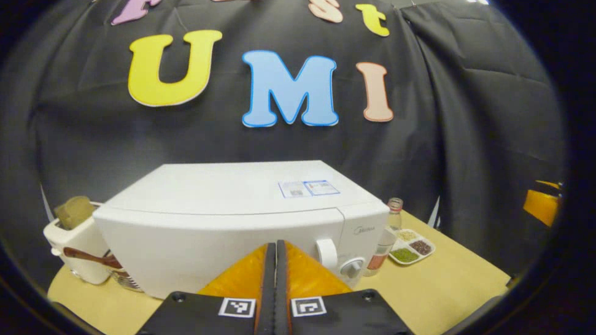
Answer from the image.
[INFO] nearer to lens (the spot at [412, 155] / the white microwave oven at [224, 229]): the white microwave oven at [224, 229]
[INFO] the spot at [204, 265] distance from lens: 20.5 cm
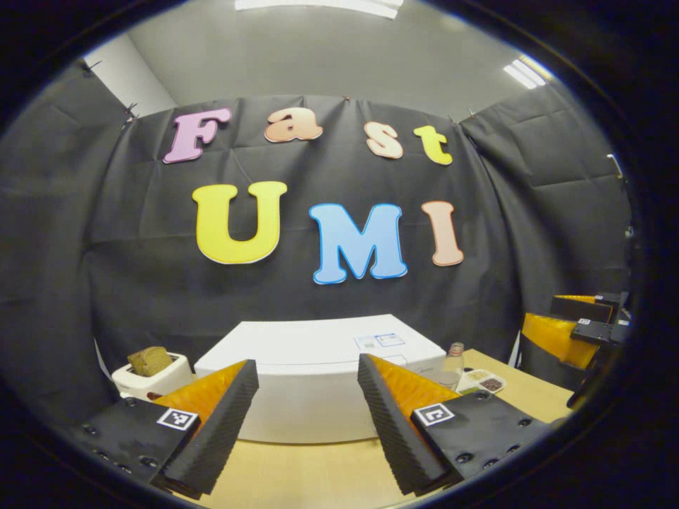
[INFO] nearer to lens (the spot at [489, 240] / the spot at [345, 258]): the spot at [345, 258]
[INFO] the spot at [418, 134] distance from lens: 105.0 cm
